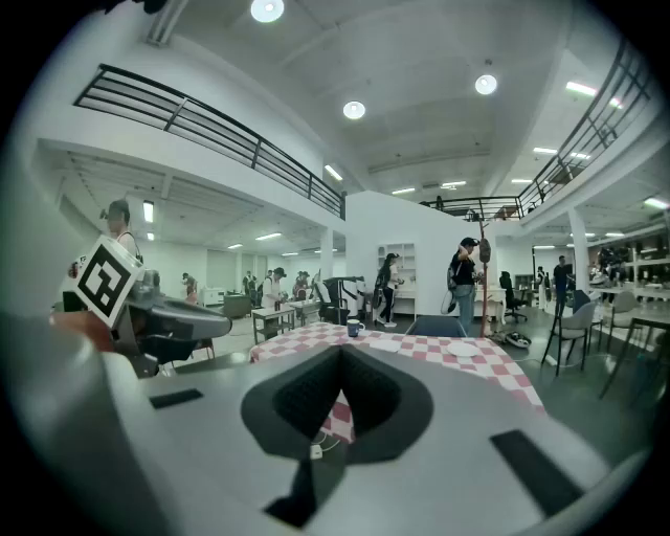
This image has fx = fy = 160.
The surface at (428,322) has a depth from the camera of 3.3 ft.
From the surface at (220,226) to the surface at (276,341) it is 15.6 ft.
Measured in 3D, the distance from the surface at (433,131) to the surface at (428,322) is 21.0 ft.
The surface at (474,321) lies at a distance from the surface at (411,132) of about 20.1 ft.
